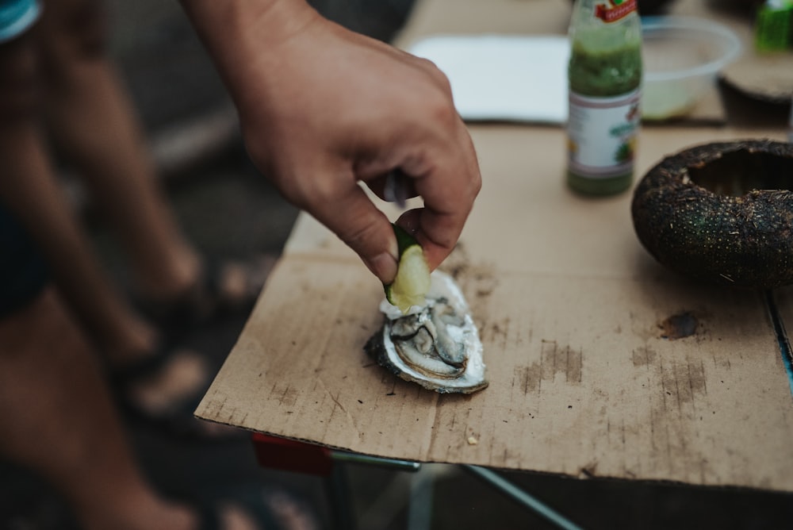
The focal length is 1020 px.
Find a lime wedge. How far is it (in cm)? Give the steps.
Location: (408, 274)
Endpoints: (407, 312), (408, 233)
Span in the image = sqrt((408 - 407)**2 + (312 - 233)**2) = 79 px
True span ~ 4.1 cm
Distance = focal length * true span / span in the image = 1020 * 4.1 / 79 = 52.9 cm
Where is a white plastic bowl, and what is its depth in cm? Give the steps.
Location: (682, 63)
Endpoints: (643, 117), (710, 21)
Span in the image = sqrt((710 - 643)**2 + (117 - 21)**2) = 117 px
True span ~ 8.7 cm
Distance = focal length * true span / span in the image = 1020 * 8.7 / 117 = 75.8 cm
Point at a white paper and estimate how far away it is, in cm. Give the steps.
Location: (503, 74)
Endpoints: (410, 51), (565, 89)
Span in the image = sqrt((565 - 410)**2 + (89 - 51)**2) = 160 px
True span ~ 12.3 cm
Distance = focal length * true span / span in the image = 1020 * 12.3 / 160 = 78.4 cm
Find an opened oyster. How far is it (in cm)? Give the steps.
Location: (431, 342)
Endpoints: (381, 304), (487, 382)
Span in the image = sqrt((487 - 381)**2 + (382 - 304)**2) = 132 px
True span ~ 7.3 cm
Distance = focal length * true span / span in the image = 1020 * 7.3 / 132 = 56.4 cm
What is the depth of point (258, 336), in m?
0.59
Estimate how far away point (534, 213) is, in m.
0.67
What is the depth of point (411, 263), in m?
0.53
